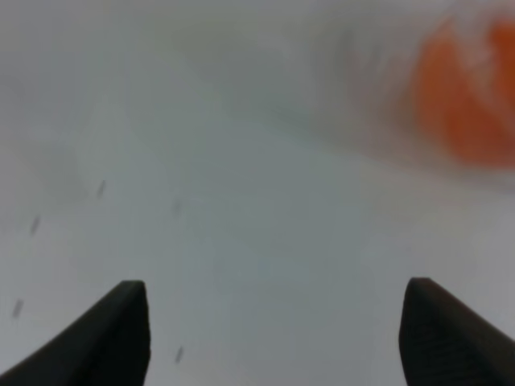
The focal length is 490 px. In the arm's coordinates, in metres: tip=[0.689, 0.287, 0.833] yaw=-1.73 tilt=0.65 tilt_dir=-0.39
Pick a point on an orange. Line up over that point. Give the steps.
Orange: at (466, 96)
Spot straight below the gripper: (256, 314)
Error right in the picture ≈ 0.076 m
Error up in the picture ≈ 0.076 m
Picture right, in the arm's axes = (cos(yaw), sin(yaw)) = (cos(-1.73), sin(-1.73)) = (-0.159, -0.987)
Picture up, in the arm's axes = (-sin(yaw), cos(yaw)) = (0.987, -0.159)
Move = error right × picture right + error up × picture up = 0.076 × (-0.159, -0.987) + 0.076 × (0.987, -0.159) = (0.063, -0.087) m
Target = tip + move = (0.689, 0.287) + (0.063, -0.087) = (0.752, 0.200) m
Distance to move = √(0.063² + (-0.087)²) = 0.107 m
Lined up already (within 0.02 m)? 0.107 ≥ 0.02, so no
